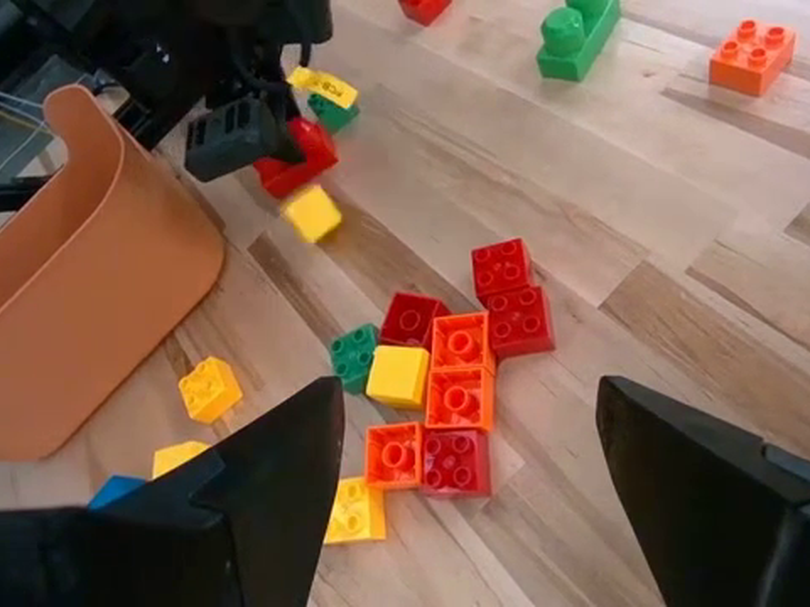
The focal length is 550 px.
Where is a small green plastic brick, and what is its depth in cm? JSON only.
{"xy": [577, 24], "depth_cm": 35.1}
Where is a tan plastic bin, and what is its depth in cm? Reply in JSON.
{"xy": [12, 346], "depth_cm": 34.4}
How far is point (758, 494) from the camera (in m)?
0.062
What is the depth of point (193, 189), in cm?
50.7
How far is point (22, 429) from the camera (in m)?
0.390
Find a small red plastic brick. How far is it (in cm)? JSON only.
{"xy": [454, 447], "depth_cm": 28.2}
